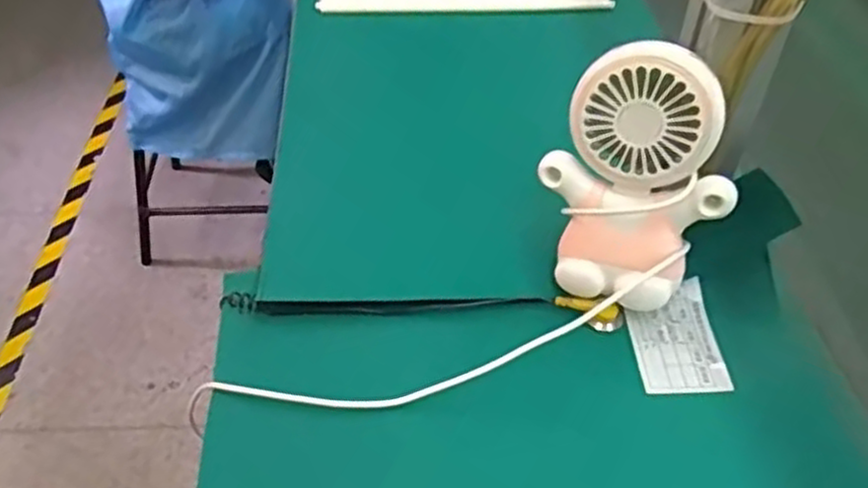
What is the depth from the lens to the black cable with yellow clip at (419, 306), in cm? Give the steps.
Opposite edges: (227, 296), (621, 316)
Actual span across the line of sight ≈ 25.4 cm
Span in pixels = sqrt((621 - 227)^2 + (316 - 296)^2) = 395 px
Focal length ≈ 750 px
Depth = focal length * actual span / span in pixels = 750 * 25.4 / 395 = 48.2 cm
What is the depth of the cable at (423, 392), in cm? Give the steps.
Opposite edges: (186, 405), (673, 263)
Actual span across the line of sight ≈ 29.2 cm
Span in pixels = sqrt((673 - 186)^2 + (405 - 263)^2) = 507 px
Depth = focal length * actual span / span in pixels = 750 * 29.2 / 507 = 43.2 cm
